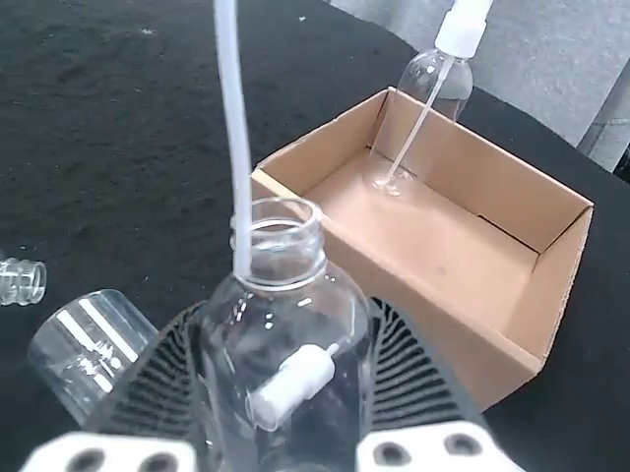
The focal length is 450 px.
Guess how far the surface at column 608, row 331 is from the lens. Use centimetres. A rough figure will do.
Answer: 28
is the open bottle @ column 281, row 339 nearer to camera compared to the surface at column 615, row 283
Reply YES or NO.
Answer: YES
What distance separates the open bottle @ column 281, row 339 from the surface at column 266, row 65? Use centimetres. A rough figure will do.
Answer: 32
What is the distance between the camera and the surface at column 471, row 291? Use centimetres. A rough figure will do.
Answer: 27
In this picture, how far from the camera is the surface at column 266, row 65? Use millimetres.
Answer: 379
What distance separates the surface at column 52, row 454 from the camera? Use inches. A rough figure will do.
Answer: 3
